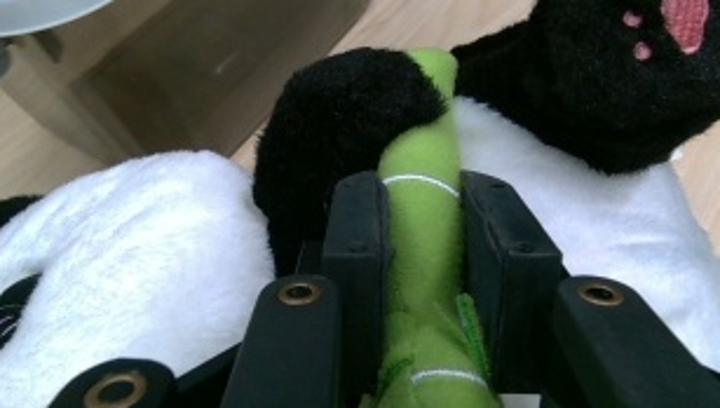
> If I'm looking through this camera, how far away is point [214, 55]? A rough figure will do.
9 inches
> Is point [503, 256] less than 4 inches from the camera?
yes
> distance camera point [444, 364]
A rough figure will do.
3 inches
